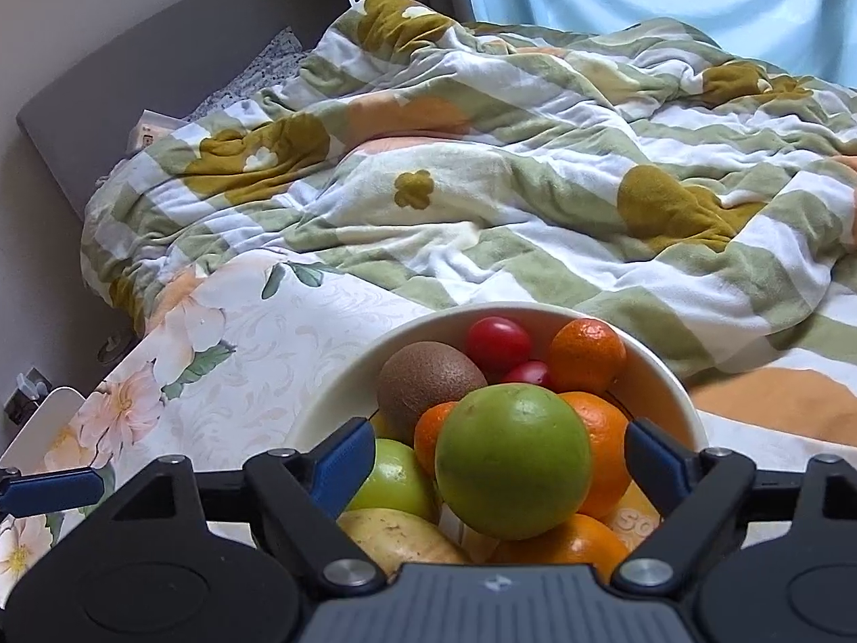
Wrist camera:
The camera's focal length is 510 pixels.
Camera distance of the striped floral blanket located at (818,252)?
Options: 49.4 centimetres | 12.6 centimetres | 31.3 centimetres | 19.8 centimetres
49.4 centimetres
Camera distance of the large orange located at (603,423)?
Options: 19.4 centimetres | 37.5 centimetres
19.4 centimetres
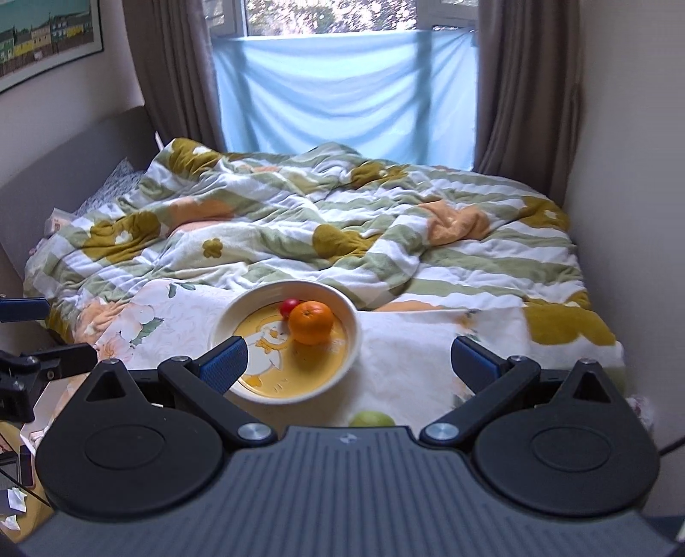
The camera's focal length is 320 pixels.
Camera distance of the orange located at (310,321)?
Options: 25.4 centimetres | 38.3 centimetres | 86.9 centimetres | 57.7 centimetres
38.3 centimetres
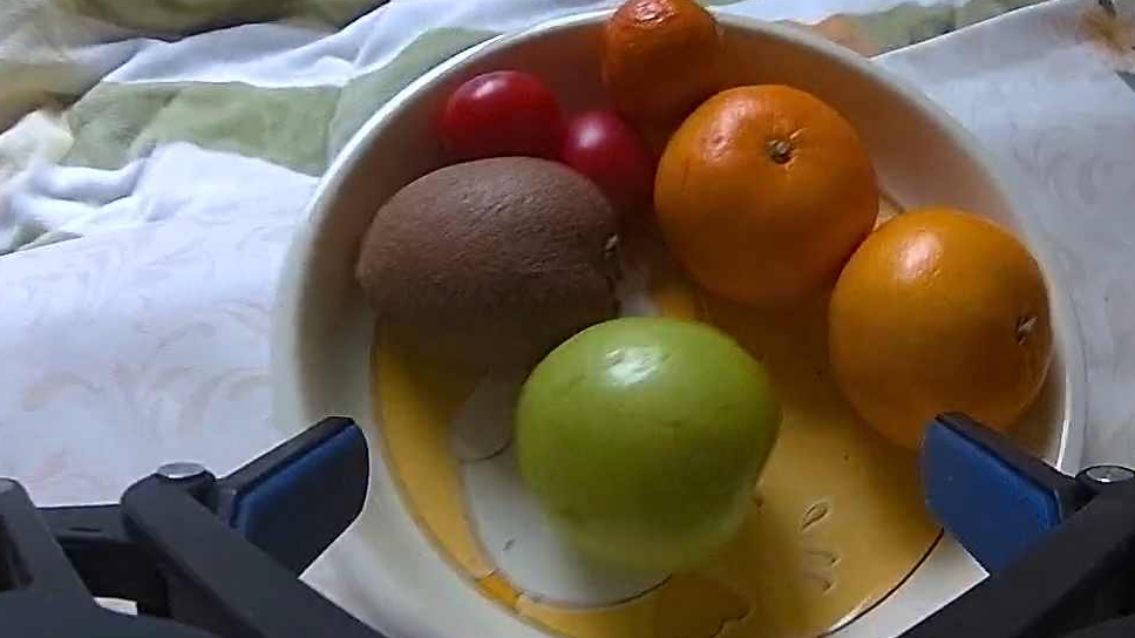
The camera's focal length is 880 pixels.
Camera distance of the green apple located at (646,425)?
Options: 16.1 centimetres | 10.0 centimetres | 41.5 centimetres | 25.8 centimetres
16.1 centimetres
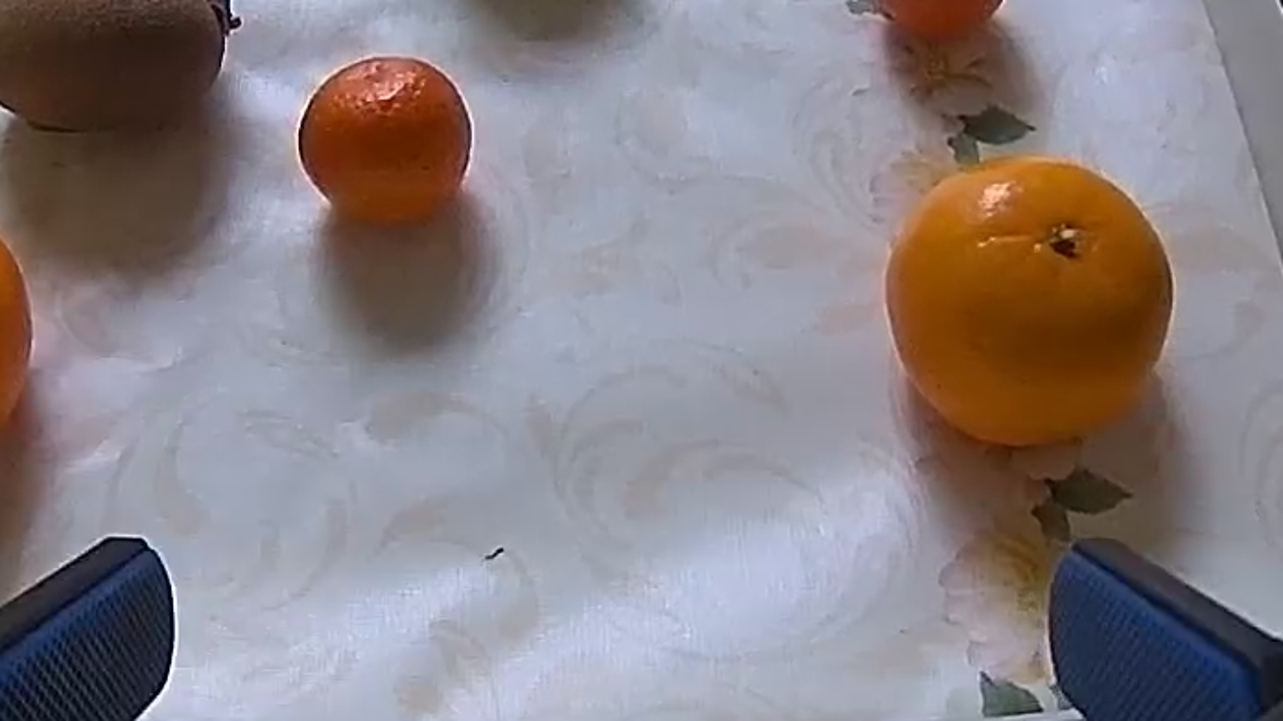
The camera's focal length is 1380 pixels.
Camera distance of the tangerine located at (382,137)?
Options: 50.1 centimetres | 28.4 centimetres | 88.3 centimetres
28.4 centimetres
